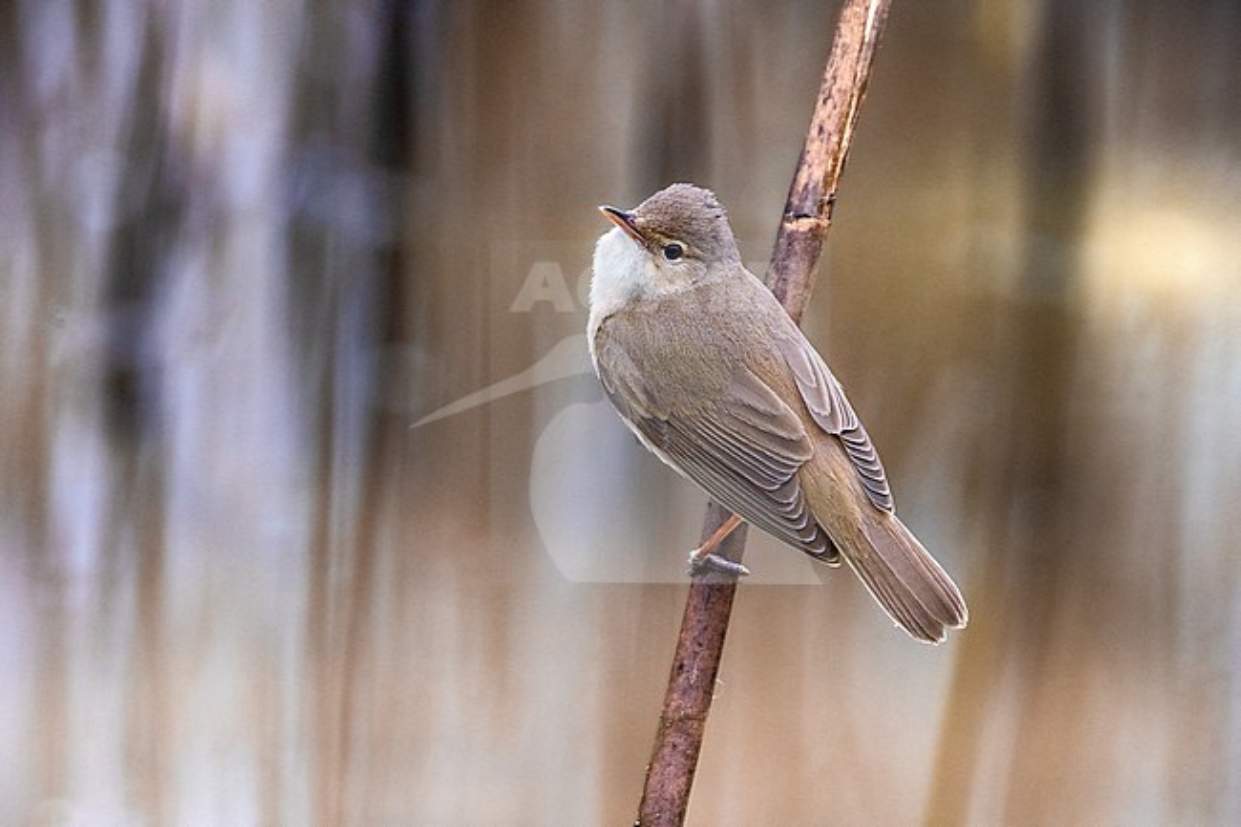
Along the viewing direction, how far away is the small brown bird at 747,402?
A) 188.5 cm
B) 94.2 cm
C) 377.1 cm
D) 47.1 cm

D

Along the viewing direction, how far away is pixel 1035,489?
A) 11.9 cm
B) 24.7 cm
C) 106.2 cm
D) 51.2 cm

D

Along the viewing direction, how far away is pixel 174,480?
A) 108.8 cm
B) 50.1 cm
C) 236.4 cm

B

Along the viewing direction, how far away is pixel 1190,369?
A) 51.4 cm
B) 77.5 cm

A

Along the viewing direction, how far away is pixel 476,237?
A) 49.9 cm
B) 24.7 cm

A

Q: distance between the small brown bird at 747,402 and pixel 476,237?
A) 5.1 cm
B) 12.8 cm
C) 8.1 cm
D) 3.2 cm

C

